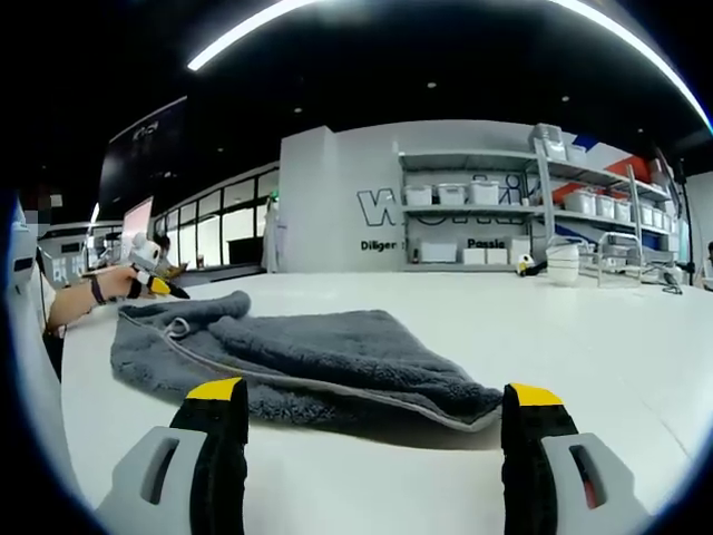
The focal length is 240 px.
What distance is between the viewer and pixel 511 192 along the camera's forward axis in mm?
2297

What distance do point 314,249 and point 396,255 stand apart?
39.50 inches

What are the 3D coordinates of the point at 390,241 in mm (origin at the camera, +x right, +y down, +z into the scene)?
(257, -460, 2771)

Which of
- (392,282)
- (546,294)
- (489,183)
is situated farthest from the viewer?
(489,183)

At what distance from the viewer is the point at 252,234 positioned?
12.756 feet

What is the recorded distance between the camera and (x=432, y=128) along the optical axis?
2.456 meters

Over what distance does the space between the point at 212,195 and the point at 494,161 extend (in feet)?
17.166

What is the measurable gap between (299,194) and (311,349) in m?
2.995

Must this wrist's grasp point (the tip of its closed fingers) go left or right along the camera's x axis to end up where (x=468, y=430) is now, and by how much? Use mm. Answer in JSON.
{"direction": "right", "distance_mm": 48}

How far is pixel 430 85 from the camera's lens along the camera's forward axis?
1.738m

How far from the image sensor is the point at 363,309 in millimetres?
430

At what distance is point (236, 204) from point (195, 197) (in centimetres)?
162.7

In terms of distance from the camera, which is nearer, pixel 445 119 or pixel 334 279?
pixel 334 279

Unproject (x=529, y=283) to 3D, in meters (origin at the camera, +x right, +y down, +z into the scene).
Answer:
(0.514, 0.011, 0.630)

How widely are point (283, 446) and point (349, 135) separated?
10.955ft

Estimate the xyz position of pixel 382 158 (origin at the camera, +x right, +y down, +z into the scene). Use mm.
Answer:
(172, -1513, 2671)

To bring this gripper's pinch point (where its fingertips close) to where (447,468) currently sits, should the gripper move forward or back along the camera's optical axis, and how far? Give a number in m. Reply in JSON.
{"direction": "back", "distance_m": 0.042}

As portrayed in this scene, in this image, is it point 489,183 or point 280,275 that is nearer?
point 280,275

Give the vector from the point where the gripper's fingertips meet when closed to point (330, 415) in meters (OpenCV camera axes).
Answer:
(-0.036, 0.031, 0.005)

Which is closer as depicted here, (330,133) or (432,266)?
(432,266)

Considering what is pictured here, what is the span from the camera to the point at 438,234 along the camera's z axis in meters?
2.605

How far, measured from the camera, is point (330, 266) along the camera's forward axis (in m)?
2.858

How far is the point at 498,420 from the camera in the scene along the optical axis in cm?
11.6

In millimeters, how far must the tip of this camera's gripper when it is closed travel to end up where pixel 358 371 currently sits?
42

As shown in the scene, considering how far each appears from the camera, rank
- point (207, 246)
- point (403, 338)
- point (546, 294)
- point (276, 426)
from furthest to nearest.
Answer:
point (207, 246), point (546, 294), point (403, 338), point (276, 426)

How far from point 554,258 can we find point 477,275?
344mm

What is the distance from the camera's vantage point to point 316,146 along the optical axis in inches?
105.30
